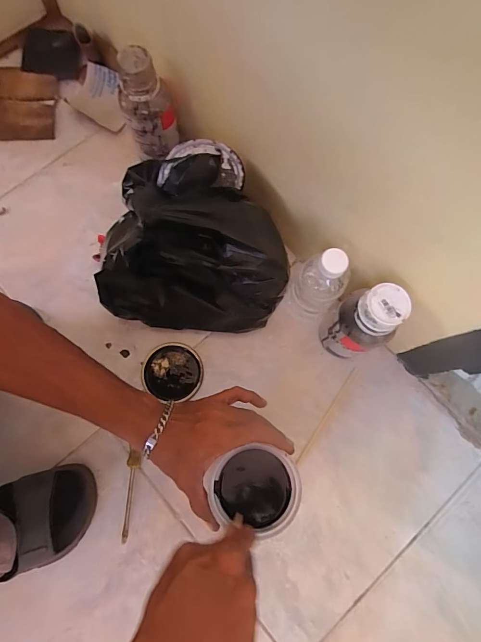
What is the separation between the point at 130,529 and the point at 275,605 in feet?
0.702

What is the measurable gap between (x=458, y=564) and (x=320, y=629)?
20.5cm

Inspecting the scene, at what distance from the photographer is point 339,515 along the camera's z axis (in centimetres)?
50.4

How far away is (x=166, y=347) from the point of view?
542 millimetres

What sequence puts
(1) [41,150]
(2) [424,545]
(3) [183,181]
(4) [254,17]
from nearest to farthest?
(4) [254,17]
(3) [183,181]
(2) [424,545]
(1) [41,150]

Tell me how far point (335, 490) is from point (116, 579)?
317 millimetres

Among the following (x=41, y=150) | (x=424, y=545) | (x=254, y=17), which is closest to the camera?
(x=254, y=17)

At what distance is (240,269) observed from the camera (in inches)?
16.39

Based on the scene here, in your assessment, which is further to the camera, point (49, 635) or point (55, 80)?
point (55, 80)

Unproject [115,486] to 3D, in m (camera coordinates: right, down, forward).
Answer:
(-0.176, 0.232, 0.509)

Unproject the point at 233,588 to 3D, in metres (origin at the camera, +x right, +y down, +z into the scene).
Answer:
(-0.006, 0.212, 0.288)

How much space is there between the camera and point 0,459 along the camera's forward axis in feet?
1.637

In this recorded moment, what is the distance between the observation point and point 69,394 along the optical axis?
0.341 m

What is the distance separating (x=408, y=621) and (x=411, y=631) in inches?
0.48

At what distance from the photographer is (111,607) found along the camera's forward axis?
1.551 feet

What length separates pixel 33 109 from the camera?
625mm

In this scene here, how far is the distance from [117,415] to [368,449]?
35.7cm

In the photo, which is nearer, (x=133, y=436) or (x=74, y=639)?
(x=133, y=436)

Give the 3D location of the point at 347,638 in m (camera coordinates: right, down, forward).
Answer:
(0.138, 0.409, 0.468)

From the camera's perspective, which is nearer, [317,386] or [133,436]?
[133,436]

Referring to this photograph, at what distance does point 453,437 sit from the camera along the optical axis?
524mm

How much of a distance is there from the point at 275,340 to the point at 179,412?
20.9cm

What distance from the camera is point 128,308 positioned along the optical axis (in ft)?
1.645
